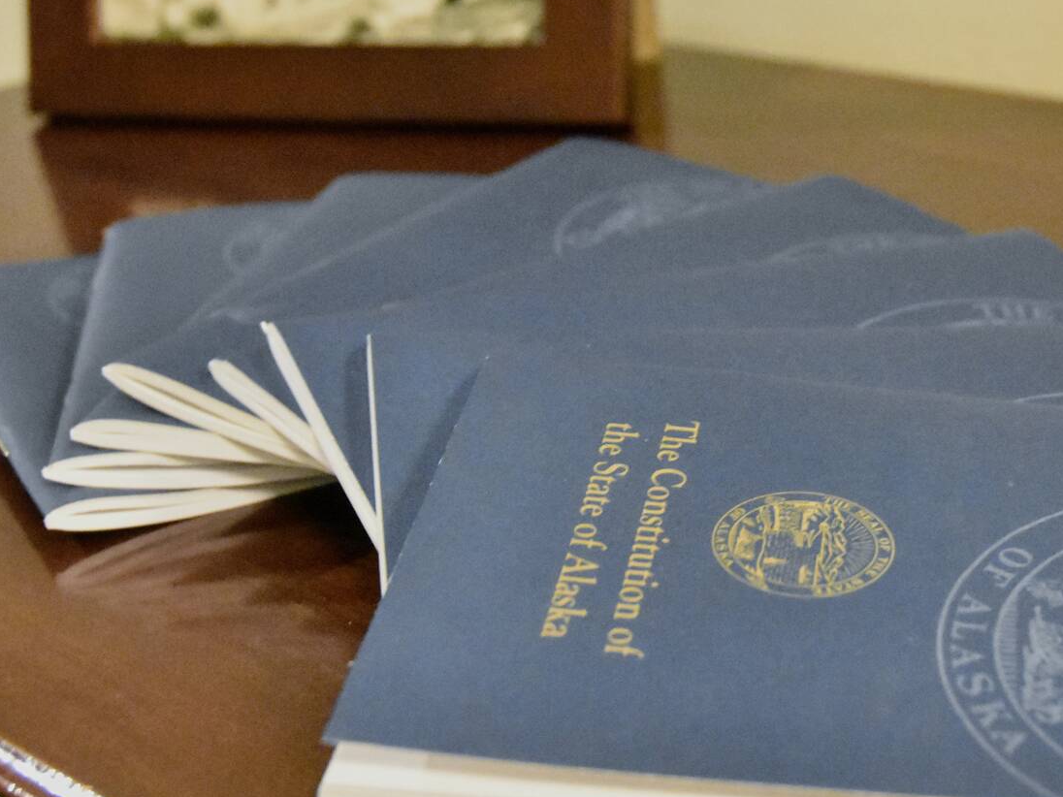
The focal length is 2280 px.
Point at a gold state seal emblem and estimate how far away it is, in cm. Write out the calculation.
Location: (803, 545)
Endpoints: (714, 539), (892, 549)
Size in the image = √((892 - 714)² + (549 - 539)²) = 178 px
Physical size ≈ 2.7 cm
Distance = focal length · physical size / size in the image = 2280 · 2.7 / 178 = 34.6 cm
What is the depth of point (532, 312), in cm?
42.8
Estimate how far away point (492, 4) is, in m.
0.667
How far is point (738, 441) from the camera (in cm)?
37.1
